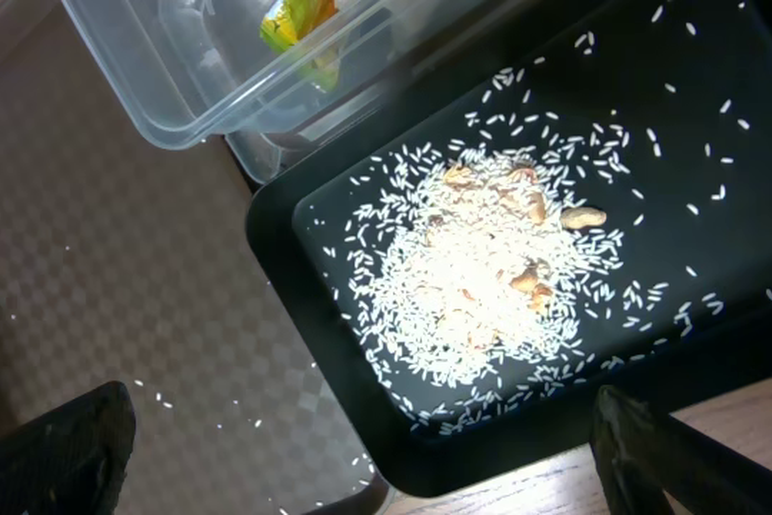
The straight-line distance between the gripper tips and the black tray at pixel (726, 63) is 24.0 cm.
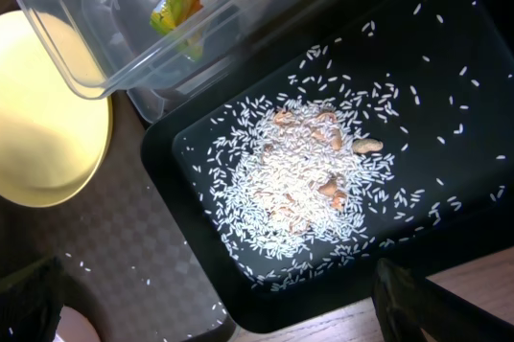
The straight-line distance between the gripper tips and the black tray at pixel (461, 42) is 23.9 cm.
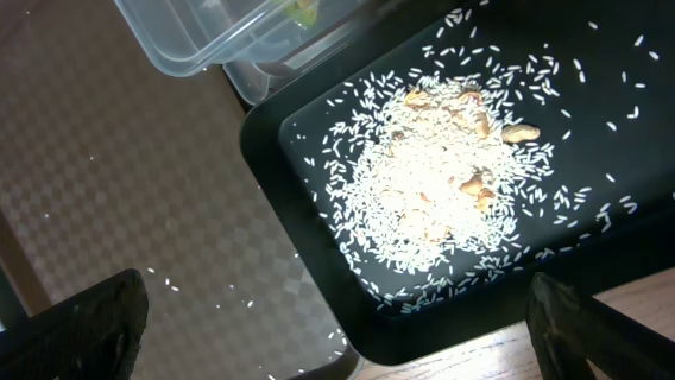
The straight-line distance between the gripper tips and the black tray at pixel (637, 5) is 24.0 cm.
